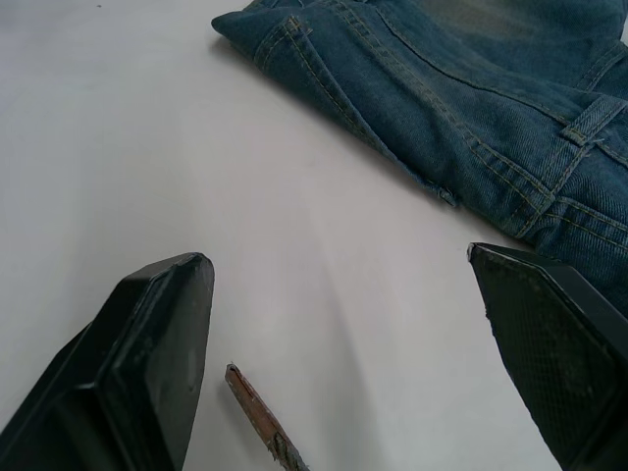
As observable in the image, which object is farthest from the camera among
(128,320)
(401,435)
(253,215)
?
(253,215)

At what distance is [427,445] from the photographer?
140 mm

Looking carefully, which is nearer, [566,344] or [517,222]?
[566,344]

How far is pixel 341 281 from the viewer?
6.92 inches

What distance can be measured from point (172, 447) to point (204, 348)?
2.7 centimetres

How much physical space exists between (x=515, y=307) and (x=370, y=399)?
88 millimetres

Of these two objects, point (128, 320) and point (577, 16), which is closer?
point (128, 320)

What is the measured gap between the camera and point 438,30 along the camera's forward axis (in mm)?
266

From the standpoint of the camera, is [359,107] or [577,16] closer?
[359,107]

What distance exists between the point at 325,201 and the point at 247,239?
4.6 centimetres

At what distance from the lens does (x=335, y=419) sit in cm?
14.4

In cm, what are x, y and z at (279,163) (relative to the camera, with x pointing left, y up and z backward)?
(1.8, 3.8, -21.2)

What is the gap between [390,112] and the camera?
21.7cm

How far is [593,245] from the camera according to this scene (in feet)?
0.609

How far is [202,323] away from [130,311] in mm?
28

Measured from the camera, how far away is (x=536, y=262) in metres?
0.074

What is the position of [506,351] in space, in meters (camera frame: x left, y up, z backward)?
(-0.043, -0.027, -0.084)

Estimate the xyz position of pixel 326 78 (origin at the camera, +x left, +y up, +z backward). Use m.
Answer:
(-0.008, 0.090, -0.224)

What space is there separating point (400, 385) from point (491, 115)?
0.519ft

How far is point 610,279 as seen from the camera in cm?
18.2

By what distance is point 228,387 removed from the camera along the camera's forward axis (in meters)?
0.145

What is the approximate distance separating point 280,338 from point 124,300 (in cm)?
10.1

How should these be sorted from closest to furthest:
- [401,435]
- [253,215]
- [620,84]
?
[401,435] → [253,215] → [620,84]
